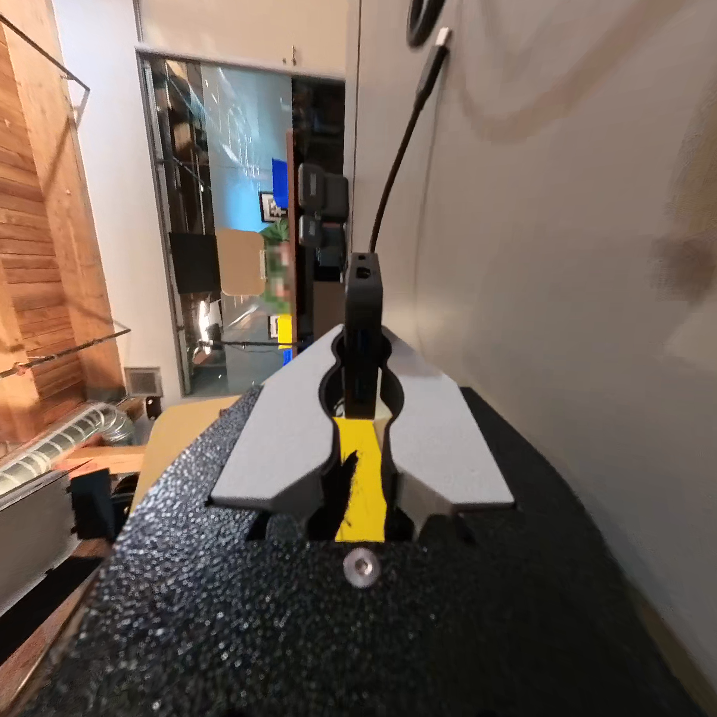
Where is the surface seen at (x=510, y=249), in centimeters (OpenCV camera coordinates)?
(5.9, -4.2, 11.6)

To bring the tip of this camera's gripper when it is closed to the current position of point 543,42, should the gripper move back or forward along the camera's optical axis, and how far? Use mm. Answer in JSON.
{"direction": "back", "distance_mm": 53}

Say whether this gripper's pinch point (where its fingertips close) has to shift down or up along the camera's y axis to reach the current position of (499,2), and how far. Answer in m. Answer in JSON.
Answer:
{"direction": "up", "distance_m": 0.129}

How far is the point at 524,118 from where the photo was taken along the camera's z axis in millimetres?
109

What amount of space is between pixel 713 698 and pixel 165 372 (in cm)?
456.9

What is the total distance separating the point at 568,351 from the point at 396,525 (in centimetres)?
18.2

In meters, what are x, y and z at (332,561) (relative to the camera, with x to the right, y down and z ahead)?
(-0.004, 0.034, 0.050)

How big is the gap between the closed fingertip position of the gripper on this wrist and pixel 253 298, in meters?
4.135

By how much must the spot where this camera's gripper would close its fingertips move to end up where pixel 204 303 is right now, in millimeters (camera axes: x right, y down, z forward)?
(-909, -307, 1619)

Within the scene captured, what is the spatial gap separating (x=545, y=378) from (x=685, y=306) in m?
0.042

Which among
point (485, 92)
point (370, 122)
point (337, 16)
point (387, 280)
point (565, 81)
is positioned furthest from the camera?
point (337, 16)

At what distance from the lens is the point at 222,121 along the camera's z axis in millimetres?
3289

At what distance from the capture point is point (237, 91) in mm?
3239

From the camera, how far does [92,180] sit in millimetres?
3185

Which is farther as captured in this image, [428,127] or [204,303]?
[204,303]

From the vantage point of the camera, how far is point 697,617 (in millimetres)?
61

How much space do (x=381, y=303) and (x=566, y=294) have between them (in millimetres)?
57

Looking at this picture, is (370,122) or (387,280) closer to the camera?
(387,280)

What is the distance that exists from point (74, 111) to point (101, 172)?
0.541m

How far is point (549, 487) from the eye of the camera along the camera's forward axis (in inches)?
2.61

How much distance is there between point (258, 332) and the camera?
4.046m

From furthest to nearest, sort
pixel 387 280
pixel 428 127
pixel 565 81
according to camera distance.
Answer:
pixel 387 280, pixel 428 127, pixel 565 81

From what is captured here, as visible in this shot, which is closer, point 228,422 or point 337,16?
point 228,422

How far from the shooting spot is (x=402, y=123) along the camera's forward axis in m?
0.248

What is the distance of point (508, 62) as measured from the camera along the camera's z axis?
11.7 cm

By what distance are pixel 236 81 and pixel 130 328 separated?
300.4 cm

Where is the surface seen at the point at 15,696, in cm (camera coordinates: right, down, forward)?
(-205.4, 202.7, 180.3)
